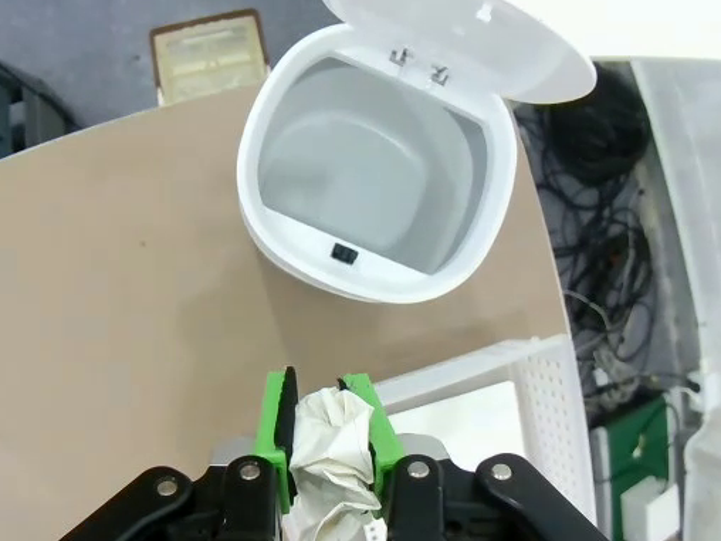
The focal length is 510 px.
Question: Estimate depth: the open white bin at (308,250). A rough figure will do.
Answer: 24 centimetres

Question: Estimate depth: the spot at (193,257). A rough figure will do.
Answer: 35 centimetres

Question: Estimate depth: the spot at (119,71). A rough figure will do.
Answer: 116 centimetres

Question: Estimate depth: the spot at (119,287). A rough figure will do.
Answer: 34 centimetres

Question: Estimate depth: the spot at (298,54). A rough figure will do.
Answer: 23 centimetres

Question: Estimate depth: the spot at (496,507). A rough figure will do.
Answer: 9 centimetres

